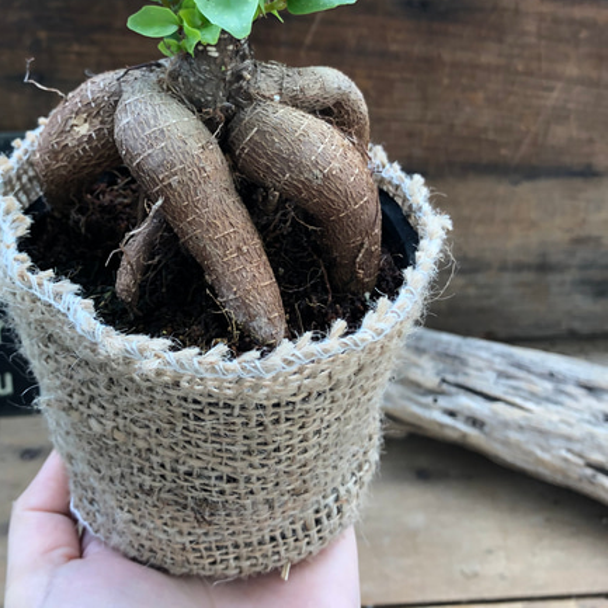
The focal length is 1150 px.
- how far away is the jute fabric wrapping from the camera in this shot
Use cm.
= 29.3
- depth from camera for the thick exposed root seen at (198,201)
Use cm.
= 28.8
